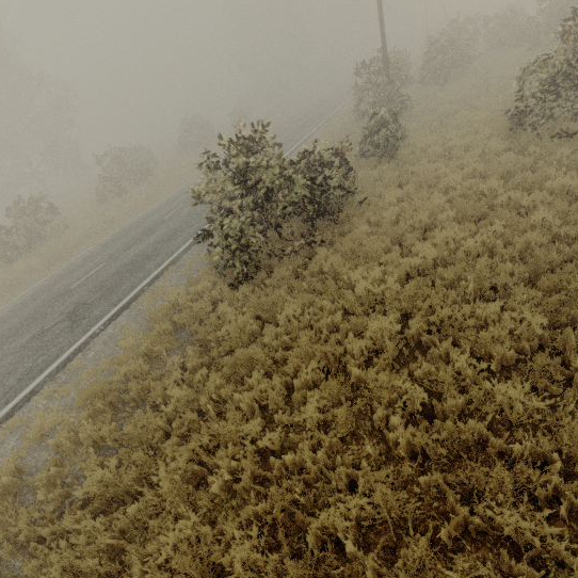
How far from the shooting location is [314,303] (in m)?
7.37

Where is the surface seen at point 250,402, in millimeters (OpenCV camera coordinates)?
(-647, 1916, 5672)

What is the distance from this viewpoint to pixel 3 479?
565 centimetres

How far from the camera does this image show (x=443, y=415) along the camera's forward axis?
4567 millimetres

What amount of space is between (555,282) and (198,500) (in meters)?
6.71

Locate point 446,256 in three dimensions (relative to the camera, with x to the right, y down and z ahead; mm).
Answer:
(3467, -703, 7425)

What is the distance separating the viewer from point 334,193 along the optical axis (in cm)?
984

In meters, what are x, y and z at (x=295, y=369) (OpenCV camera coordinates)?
(0.13, 1.48, 6.18)

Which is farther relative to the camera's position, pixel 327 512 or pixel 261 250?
pixel 261 250

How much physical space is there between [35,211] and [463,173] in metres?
23.4

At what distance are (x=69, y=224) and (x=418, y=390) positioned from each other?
26014 millimetres

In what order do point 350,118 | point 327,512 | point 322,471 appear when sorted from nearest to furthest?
point 327,512 → point 322,471 → point 350,118

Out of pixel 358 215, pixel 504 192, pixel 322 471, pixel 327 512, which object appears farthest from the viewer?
pixel 358 215

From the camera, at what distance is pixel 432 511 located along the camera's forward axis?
3.78 metres

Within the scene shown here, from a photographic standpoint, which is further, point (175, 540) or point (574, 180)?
point (574, 180)

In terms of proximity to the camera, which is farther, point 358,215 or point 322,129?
point 322,129

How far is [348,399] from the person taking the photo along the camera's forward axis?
5424 millimetres

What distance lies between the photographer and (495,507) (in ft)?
10.7

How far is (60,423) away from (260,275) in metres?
5.51
